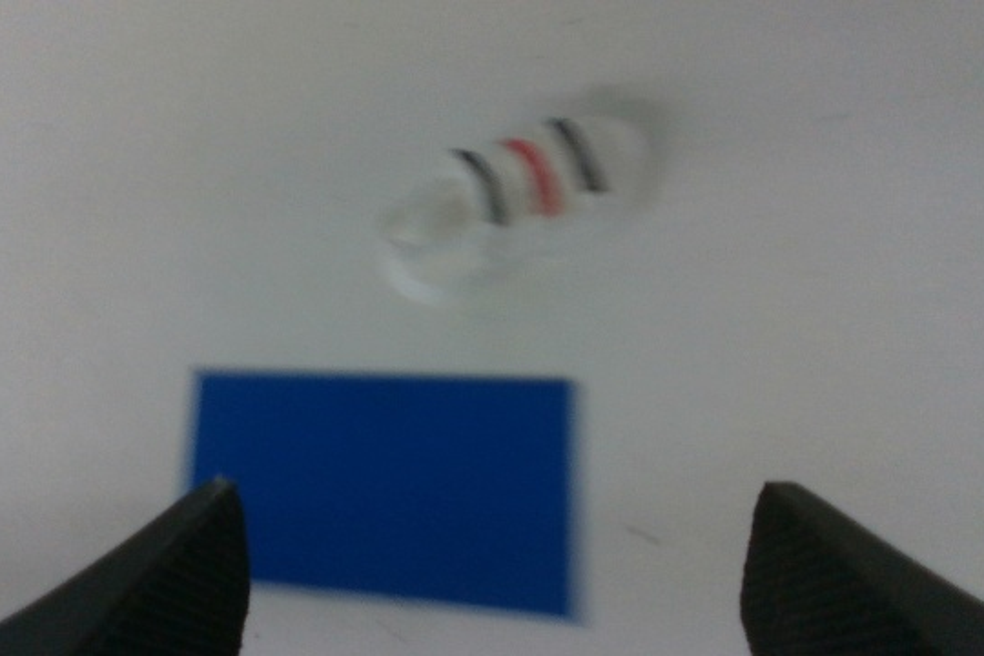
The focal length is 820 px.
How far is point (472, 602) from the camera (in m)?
0.359
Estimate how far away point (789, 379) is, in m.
0.340
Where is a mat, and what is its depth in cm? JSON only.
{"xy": [385, 491], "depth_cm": 38.4}
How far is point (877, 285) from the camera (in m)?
0.338
